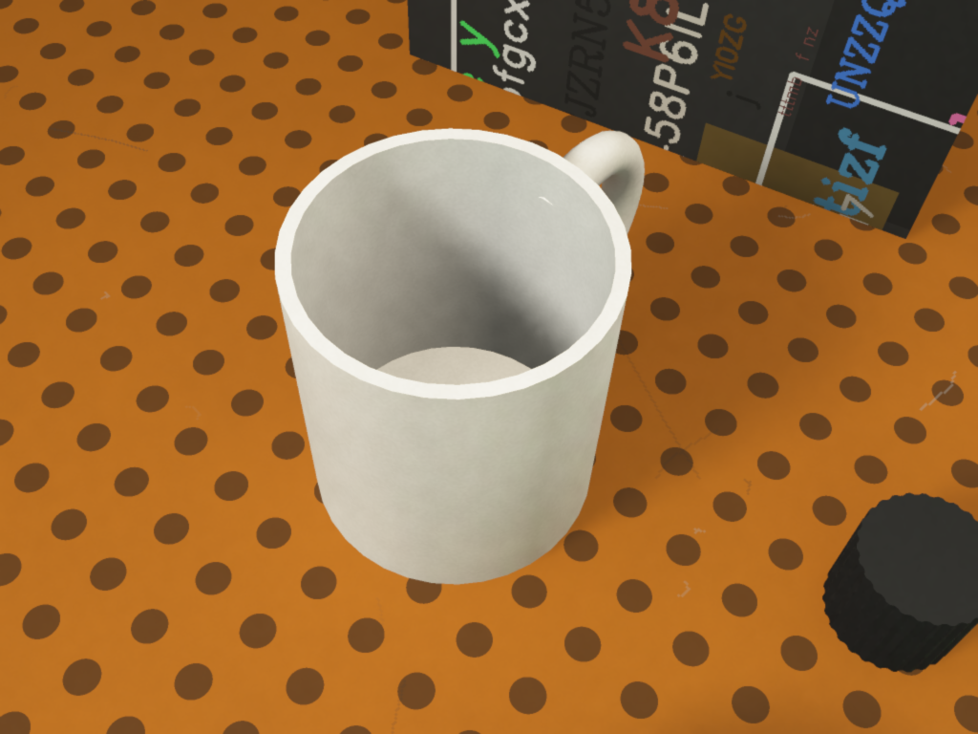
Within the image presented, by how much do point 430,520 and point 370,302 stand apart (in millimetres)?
59

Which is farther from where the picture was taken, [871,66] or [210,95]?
[210,95]

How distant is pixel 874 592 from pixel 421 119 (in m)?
0.197

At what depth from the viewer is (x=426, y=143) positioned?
0.750 feet

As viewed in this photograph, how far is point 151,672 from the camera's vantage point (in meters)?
0.240

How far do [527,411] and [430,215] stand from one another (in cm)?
6.6

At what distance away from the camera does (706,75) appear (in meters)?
0.309

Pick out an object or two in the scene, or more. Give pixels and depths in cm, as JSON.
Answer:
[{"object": "cap", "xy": [905, 583], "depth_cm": 22.7}]

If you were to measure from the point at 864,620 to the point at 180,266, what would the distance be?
199mm

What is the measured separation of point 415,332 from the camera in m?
0.279

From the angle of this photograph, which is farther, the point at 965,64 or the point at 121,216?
the point at 121,216

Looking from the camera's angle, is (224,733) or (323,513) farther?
(323,513)

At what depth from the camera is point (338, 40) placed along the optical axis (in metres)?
0.364

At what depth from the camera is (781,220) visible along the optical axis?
32.2 centimetres

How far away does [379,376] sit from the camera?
19.3 centimetres

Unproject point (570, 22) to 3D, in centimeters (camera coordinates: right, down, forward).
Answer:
(2.4, -10.0, 31.9)

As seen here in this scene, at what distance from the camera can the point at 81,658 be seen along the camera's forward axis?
9.49 inches

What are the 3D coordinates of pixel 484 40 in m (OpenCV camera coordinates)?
(-0.001, -0.101, 0.340)
